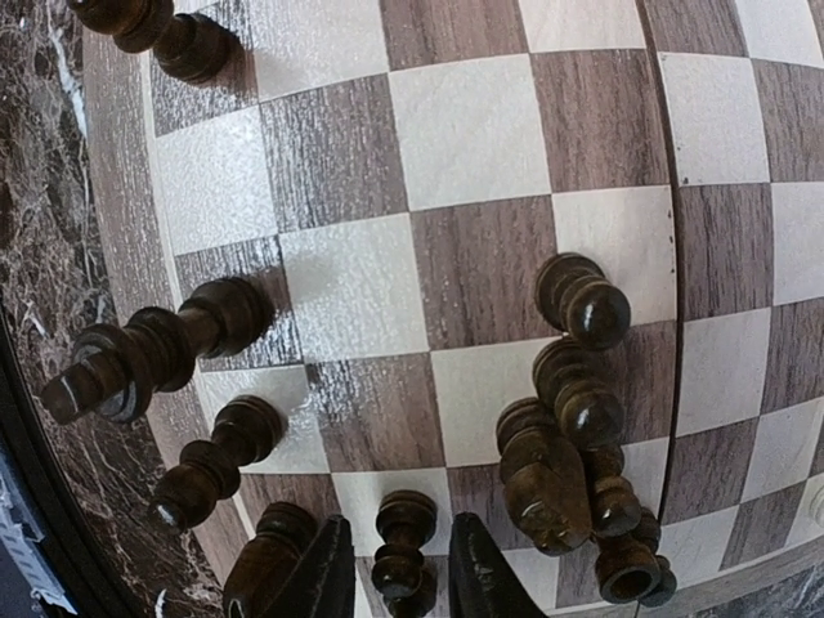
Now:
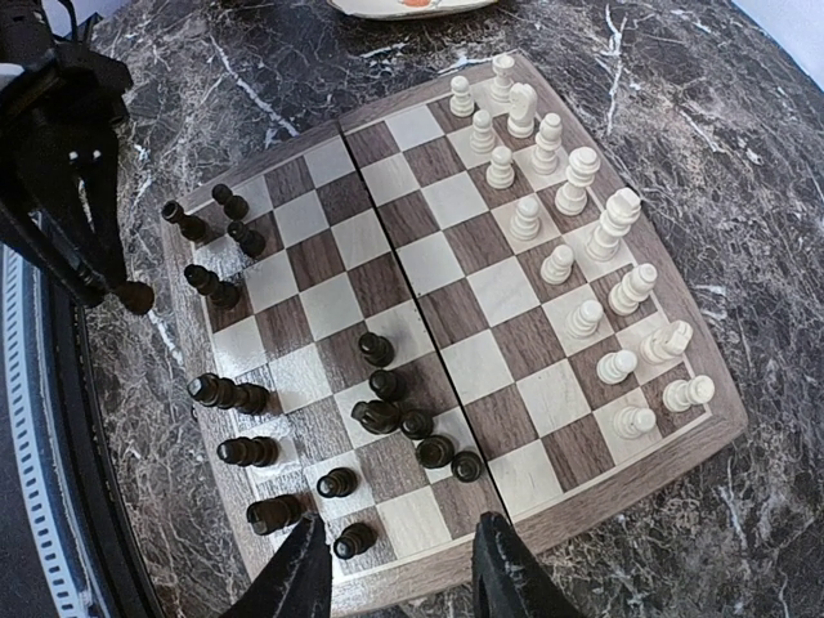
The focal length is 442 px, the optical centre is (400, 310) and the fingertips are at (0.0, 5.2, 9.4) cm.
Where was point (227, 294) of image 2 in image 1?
[196, 45]
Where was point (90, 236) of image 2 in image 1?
out of view
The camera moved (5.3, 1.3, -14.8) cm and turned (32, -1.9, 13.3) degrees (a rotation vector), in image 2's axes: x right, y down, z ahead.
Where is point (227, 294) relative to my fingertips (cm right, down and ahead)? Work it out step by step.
Match in image 1: (196, 45)
Lens distortion: too large to triangulate
Estimated depth ≈ 24.3 cm
Right of the camera ≈ -10.0 cm
Down from the camera ≈ -0.9 cm
Offset = (right, down, depth) − fingertips = (-10.0, -0.9, 24.3) − (0.0, 5.2, 9.4) = (-10.0, -6.1, 14.9) cm
Between the fingers? no
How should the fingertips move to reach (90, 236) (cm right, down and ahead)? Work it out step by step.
Match in image 1: out of view, so can't triangulate
Estimated depth ≈ 15.6 cm
Right of the camera ≈ -13.3 cm
Down from the camera ≈ -3.2 cm
Offset = (right, down, depth) − fingertips = (-13.3, -3.2, 15.6) − (0.0, 5.2, 9.4) = (-13.3, -8.4, 6.2) cm
Between the fingers? no
